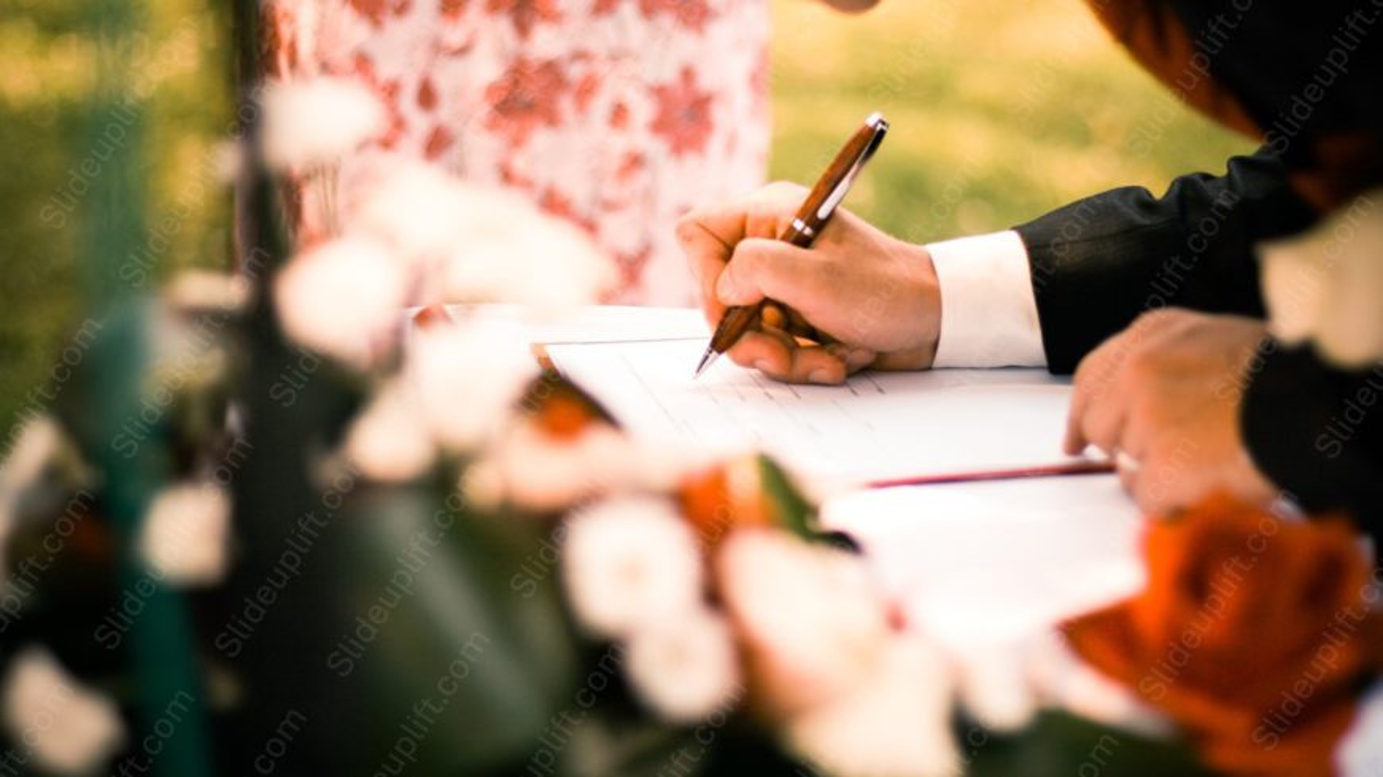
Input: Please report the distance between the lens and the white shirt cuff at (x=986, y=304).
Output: ~82.3 centimeters
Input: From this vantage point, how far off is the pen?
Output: ~81.3 centimeters
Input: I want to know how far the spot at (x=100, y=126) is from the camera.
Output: ~107.4 centimeters
